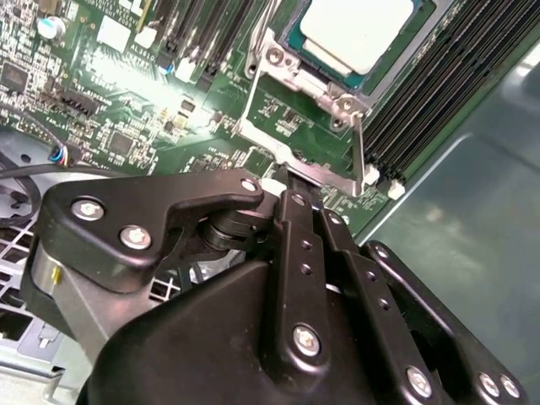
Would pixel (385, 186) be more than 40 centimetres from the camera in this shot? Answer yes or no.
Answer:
No.
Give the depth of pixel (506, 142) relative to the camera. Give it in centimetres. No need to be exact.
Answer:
17 centimetres.
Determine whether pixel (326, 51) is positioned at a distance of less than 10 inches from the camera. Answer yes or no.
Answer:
Yes.
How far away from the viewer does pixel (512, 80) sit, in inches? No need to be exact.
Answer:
7 inches.
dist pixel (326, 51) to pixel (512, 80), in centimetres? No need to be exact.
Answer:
10 centimetres.
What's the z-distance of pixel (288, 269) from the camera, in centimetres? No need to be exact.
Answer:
8 centimetres.
